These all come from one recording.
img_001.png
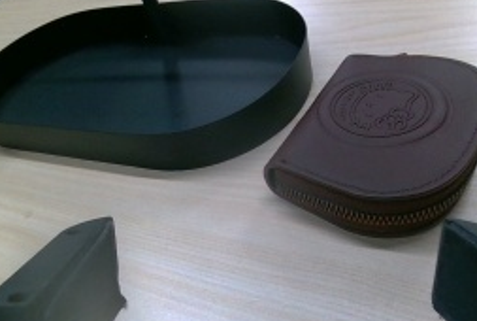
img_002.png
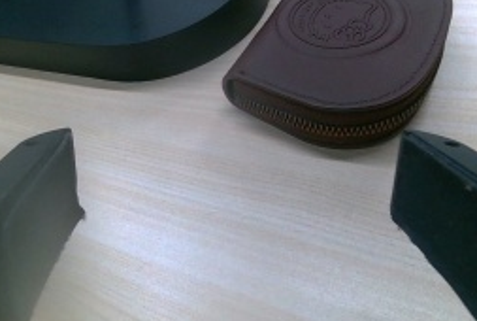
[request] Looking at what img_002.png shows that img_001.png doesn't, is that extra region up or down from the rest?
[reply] Down
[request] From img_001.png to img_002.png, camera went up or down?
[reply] Down
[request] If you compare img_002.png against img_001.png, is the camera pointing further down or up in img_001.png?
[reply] Up
